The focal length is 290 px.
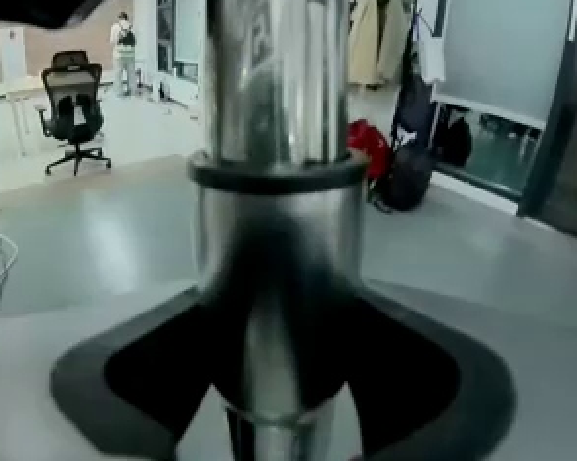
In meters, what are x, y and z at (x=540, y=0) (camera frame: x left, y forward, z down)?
(-1.732, 1.202, -1.351)

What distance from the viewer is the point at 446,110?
2085mm

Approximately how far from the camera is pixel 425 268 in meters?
1.521

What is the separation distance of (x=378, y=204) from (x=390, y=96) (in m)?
0.829

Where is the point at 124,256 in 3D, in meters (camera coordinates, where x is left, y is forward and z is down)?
(0.810, 1.403, 0.166)

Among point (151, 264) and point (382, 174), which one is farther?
point (382, 174)

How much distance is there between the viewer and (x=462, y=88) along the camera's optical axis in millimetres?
1897

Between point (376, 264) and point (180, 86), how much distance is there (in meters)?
4.989

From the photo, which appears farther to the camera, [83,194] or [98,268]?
[83,194]

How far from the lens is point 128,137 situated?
3327 millimetres

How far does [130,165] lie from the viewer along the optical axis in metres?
2.493

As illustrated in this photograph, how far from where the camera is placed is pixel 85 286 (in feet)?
3.944

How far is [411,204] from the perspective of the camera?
1.927m

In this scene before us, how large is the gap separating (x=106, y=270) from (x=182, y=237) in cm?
43.2

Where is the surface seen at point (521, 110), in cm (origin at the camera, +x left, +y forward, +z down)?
(-167.1, 166.8, -73.1)

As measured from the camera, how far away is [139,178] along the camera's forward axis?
213.5cm

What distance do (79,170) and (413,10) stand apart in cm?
312.6

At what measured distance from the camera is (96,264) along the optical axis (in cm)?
132.5

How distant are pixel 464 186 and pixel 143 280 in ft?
7.483

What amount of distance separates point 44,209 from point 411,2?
2.750 meters

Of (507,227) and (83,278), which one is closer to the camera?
(83,278)
